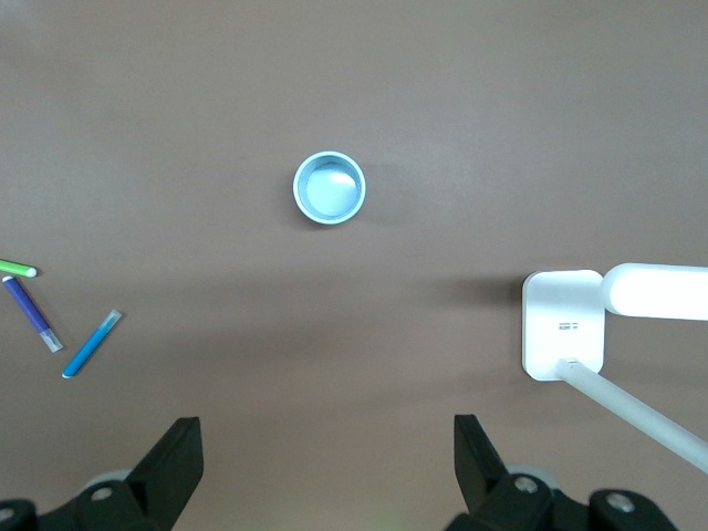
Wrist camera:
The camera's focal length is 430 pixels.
Checking: how far is the spot at pixel (165, 426) from my camera right now?
a. 68 cm
b. 111 cm
a. 68 cm
What's the z-distance of the spot at pixel (284, 108) from the camera?
a. 62 cm
b. 269 cm
c. 129 cm
d. 562 cm
a. 62 cm
From this vantage point, how far off is the spot at pixel (508, 324)?
a. 132 cm
b. 65 cm
b. 65 cm
Give the depth of the spot at pixel (313, 501) relative to the camera.
a. 35 cm
b. 18 cm
c. 69 cm
c. 69 cm
How much is the distance from the spot at pixel (453, 198) to the spot at pixel (284, 108)?
a. 108 cm
b. 55 cm
c. 28 cm
c. 28 cm
Are the camera and the spot at pixel (239, 271) separated by more than 100 cm?
a. No
b. Yes
a. No
Find the distance between the spot at pixel (152, 403) and the camera.
a. 67 cm
b. 46 cm
c. 32 cm
a. 67 cm
Compute the norm of the vector from the spot at pixel (152, 403) to the spot at pixel (239, 271).
a. 26 cm
b. 17 cm
c. 38 cm
a. 26 cm
